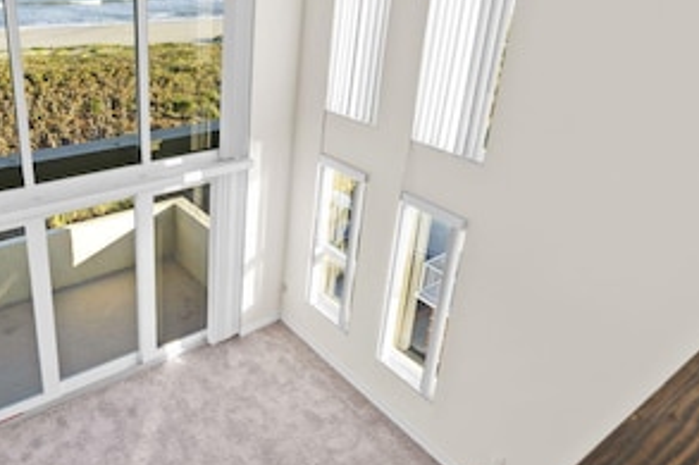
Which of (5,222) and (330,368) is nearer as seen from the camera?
(5,222)

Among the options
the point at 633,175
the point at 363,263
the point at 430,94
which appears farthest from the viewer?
the point at 363,263

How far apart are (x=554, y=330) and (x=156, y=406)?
271 centimetres

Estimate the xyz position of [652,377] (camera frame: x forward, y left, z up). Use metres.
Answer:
(3.01, -1.24, -0.58)

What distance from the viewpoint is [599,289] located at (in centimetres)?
307

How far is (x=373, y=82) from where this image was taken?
369cm

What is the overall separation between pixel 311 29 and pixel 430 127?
1.22 meters

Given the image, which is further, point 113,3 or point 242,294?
point 242,294

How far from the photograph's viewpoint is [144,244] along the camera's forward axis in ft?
12.5

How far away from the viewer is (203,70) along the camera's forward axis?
3.69m

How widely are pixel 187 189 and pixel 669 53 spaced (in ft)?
9.82

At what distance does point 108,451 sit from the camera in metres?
3.64

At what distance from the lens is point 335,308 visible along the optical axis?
15.4 ft

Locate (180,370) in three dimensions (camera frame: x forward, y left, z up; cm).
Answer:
(441, 144, -111)

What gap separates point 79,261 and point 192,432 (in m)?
1.48

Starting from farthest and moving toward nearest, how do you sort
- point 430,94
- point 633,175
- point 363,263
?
point 363,263
point 430,94
point 633,175

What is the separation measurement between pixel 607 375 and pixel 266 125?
99.9 inches

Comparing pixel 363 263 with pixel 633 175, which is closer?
pixel 633 175

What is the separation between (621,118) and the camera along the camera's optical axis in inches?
109

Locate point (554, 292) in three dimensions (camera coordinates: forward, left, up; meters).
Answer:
(3.24, -0.96, -0.25)

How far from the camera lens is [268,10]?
3.68 meters

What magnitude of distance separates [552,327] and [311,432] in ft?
5.95

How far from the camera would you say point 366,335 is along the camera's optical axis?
14.3 feet
